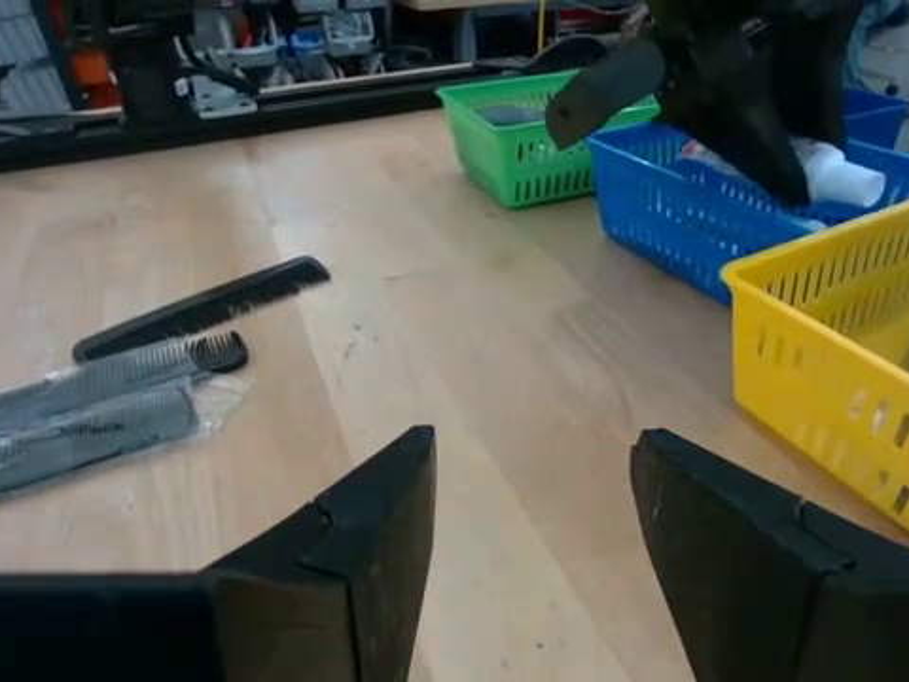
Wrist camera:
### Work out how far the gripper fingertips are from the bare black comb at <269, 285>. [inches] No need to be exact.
10

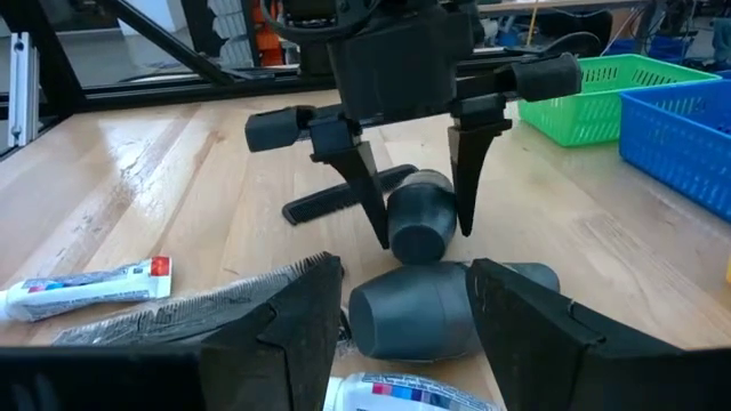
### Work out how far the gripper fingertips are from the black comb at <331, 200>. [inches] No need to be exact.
8

